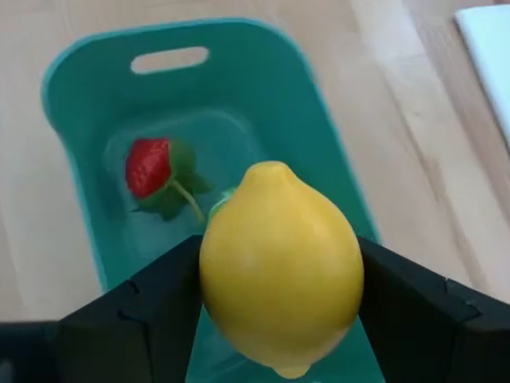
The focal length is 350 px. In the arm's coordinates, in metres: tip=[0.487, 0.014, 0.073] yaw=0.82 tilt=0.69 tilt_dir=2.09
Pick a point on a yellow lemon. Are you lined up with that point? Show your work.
Yellow lemon: at (279, 278)
Spot straight below the gripper: (279, 254)
Error right in the picture ~ -0.009 m
Error up in the picture ~ -0.010 m
Picture right, in the arm's axes = (cos(yaw), sin(yaw)) = (cos(0.82), sin(0.82)) = (0.682, 0.731)
Picture up, in the arm's axes = (-sin(yaw), cos(yaw)) = (-0.731, 0.682)
Move = error right * picture right + error up * picture up = -0.009 * (0.682, 0.731) + (-0.010) * (-0.731, 0.682) = (0.001, -0.013) m
Target = tip + move = (0.487, 0.014) + (0.001, -0.013) = (0.488, 0.001) m
Distance to move = sqrt(0.001**2 + (-0.013)**2) = 0.013 m
Lined up (within 0.02 m)? 0.013 < 0.02, so yes
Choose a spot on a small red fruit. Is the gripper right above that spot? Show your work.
Small red fruit: at (148, 167)
Spot straight below the gripper: (279, 254)
Error right in the picture ~ -0.045 m
Error up in the picture ~ 0.041 m
Picture right, in the arm's axes = (cos(yaw), sin(yaw)) = (cos(0.82), sin(0.82)) = (0.682, 0.731)
Picture up, in the arm's axes = (-sin(yaw), cos(yaw)) = (-0.731, 0.682)
Move = error right * picture right + error up * picture up = -0.045 * (0.682, 0.731) + 0.041 * (-0.731, 0.682) = (-0.061, -0.005) m
Target = tip + move = (0.487, 0.014) + (-0.061, -0.005) = (0.426, 0.009) m
Distance to move = sqrt((-0.061)**2 + (-0.005)**2) = 0.061 m
Lined up (within 0.02 m)? 0.061 >= 0.02, so no
